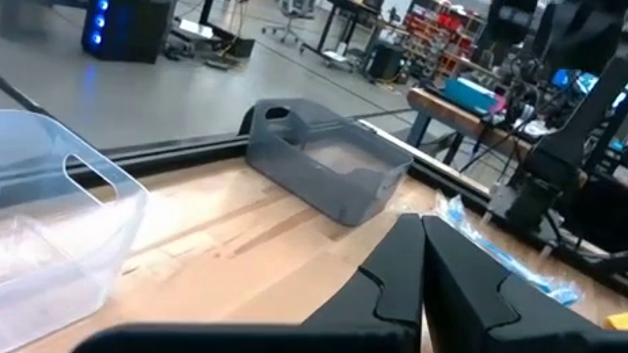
The distance from the fingertips to the grey bin at (364, 173) is 409 mm.
